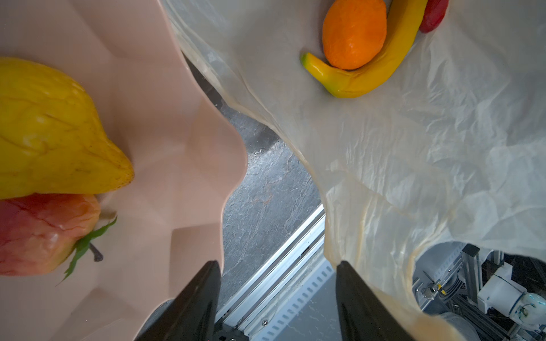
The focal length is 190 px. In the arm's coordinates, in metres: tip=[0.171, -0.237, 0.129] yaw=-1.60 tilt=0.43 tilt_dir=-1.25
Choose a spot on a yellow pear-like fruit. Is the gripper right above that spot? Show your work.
Yellow pear-like fruit: pixel (53, 130)
Spot straight below the gripper: (227, 181)
Gap right in the image: about -0.089 m
Gap up in the image: about 0.063 m
Image right, in the arm's axes = (cos(yaw), sin(yaw)) = (cos(-1.60), sin(-1.60)) = (-0.029, -1.000)
Image up, in the arm's axes = (-sin(yaw), cos(yaw)) = (1.000, -0.029)
Move = gap right * image right + gap up * image up = -0.089 * (-0.029, -1.000) + 0.063 * (1.000, -0.029) = (0.066, 0.087) m
Target = tip + move = (0.171, -0.237) + (0.066, 0.087) = (0.237, -0.150) m
Length of the move = sqrt(0.066^2 + 0.087^2) = 0.109 m
Lined up (within 0.02 m)? 0.109 >= 0.02, so no
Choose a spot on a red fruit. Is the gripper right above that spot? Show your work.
Red fruit: pixel (433, 15)
Spot straight below the gripper: (227, 181)
Gap right in the image: about 0.221 m
Gap up in the image: about 0.155 m
Image right, in the arm's axes = (cos(yaw), sin(yaw)) = (cos(-1.60), sin(-1.60)) = (-0.029, -1.000)
Image up, in the arm's axes = (-sin(yaw), cos(yaw)) = (1.000, -0.029)
Move = gap right * image right + gap up * image up = 0.221 * (-0.029, -1.000) + 0.155 * (1.000, -0.029) = (0.149, -0.225) m
Target = tip + move = (0.171, -0.237) + (0.149, -0.225) = (0.320, -0.462) m
Length of the move = sqrt(0.149^2 + (-0.225)^2) = 0.270 m
Lined up (within 0.02 m)? 0.270 >= 0.02, so no
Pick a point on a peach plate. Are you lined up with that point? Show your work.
Peach plate: pixel (176, 148)
Spot straight below the gripper: (227, 181)
Gap right in the image: about -0.040 m
Gap up in the image: about 0.042 m
Image right, in the arm's axes = (cos(yaw), sin(yaw)) = (cos(-1.60), sin(-1.60)) = (-0.029, -1.000)
Image up, in the arm's axes = (-sin(yaw), cos(yaw)) = (1.000, -0.029)
Move = gap right * image right + gap up * image up = -0.040 * (-0.029, -1.000) + 0.042 * (1.000, -0.029) = (0.043, 0.039) m
Target = tip + move = (0.171, -0.237) + (0.043, 0.039) = (0.214, -0.198) m
Length of the move = sqrt(0.043^2 + 0.039^2) = 0.058 m
Lined up (within 0.02 m)? 0.058 >= 0.02, so no
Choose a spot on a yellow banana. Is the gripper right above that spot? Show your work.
Yellow banana: pixel (363, 68)
Spot straight below the gripper: (227, 181)
Gap right in the image: about 0.137 m
Gap up in the image: about 0.103 m
Image right, in the arm's axes = (cos(yaw), sin(yaw)) = (cos(-1.60), sin(-1.60)) = (-0.029, -1.000)
Image up, in the arm's axes = (-sin(yaw), cos(yaw)) = (1.000, -0.029)
Move = gap right * image right + gap up * image up = 0.137 * (-0.029, -1.000) + 0.103 * (1.000, -0.029) = (0.099, -0.140) m
Target = tip + move = (0.171, -0.237) + (0.099, -0.140) = (0.270, -0.377) m
Length of the move = sqrt(0.099^2 + (-0.140)^2) = 0.171 m
Lined up (within 0.02 m)? 0.171 >= 0.02, so no
